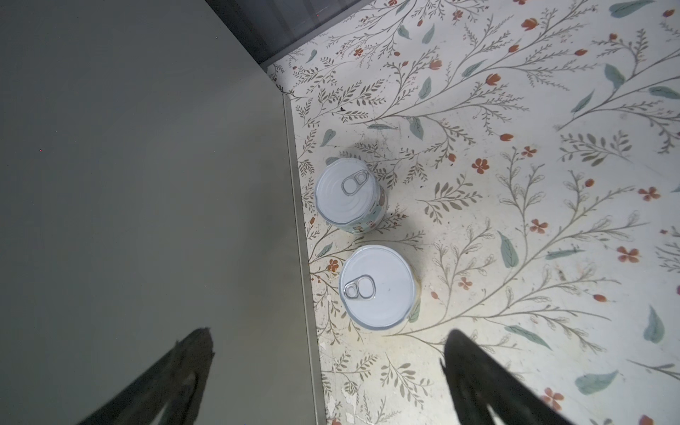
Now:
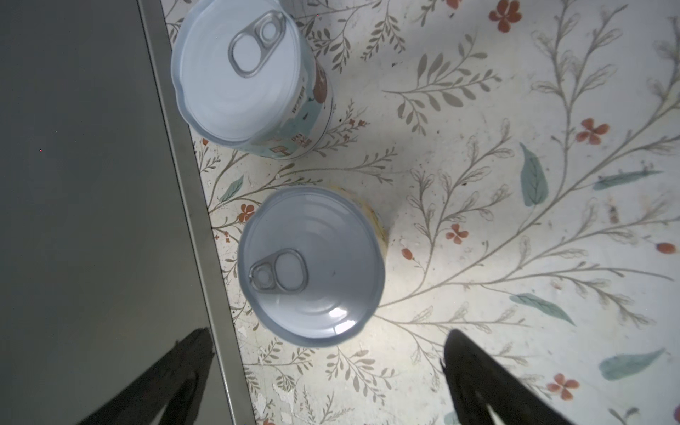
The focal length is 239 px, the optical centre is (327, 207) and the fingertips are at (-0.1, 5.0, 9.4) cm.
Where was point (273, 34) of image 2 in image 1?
[362, 179]
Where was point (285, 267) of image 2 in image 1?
[364, 285]
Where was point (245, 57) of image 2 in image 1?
[349, 187]
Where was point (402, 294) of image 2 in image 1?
[432, 322]
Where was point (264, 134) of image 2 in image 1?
[356, 220]
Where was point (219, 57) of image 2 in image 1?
[336, 186]
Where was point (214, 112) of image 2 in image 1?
[331, 209]
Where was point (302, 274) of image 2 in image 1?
[372, 289]
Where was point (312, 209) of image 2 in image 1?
[378, 256]
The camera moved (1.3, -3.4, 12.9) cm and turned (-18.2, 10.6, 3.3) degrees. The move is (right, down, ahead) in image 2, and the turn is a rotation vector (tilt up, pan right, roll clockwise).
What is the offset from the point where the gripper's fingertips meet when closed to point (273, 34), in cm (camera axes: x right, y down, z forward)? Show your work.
Match in image 1: (362, 179)
Lens distortion: small, but non-square pixels can throw off triangulation
Depth by eye ≈ 11.5 cm
Right of the camera ≈ -2.6 cm
Down from the camera ≈ -7.8 cm
Offset = (right, down, depth) - fingertips = (-2.6, -7.8, 11.5) - (-0.1, 5.0, 9.4) = (-2.5, -12.8, 2.1) cm
Between the fingers? no
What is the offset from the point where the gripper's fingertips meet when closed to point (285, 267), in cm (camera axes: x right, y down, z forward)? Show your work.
Match in image 1: (364, 285)
Lens distortion: small, but non-square pixels can throw off triangulation
Depth by eye ≈ 12.0 cm
Right of the camera ≈ -2.1 cm
Down from the camera ≈ 2.8 cm
Offset = (right, down, depth) - fingertips = (-2.1, 2.8, 12.0) - (-0.1, 5.0, 9.4) = (-2.0, -2.2, 2.6) cm
Between the fingers? no
